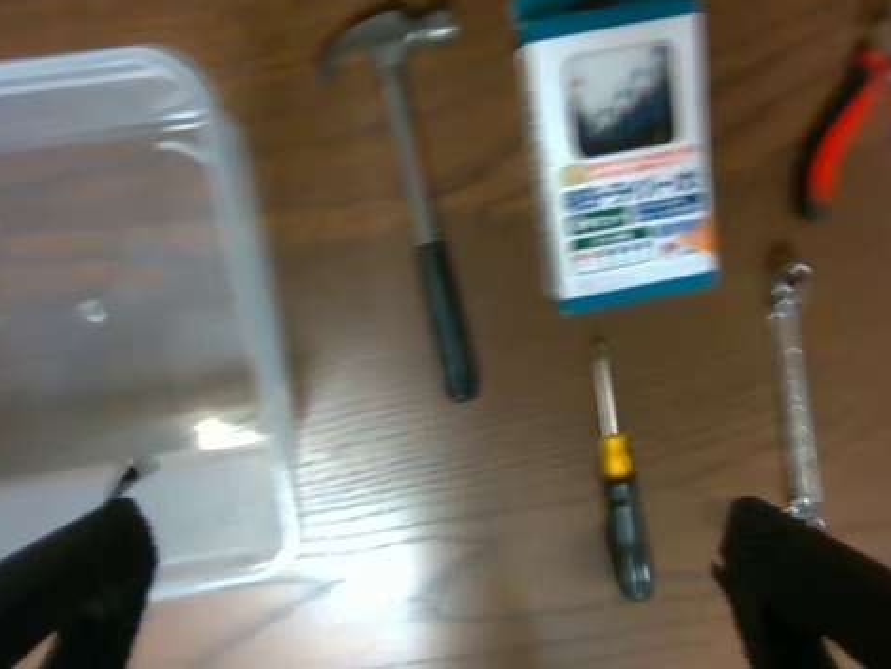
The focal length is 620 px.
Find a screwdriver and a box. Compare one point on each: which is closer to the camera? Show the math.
Screwdriver: at (624, 514), depth: about 32.6 cm
Box: at (612, 40), depth: about 26.5 cm
Comparison: 26.5 < 32.6
Closer: box
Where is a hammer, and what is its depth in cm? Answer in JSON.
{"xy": [384, 33], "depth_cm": 26.5}
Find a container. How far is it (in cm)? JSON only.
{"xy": [54, 333], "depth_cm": 29.5}
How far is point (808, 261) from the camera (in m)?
0.320
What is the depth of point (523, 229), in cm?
30.3
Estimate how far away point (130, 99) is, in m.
0.275
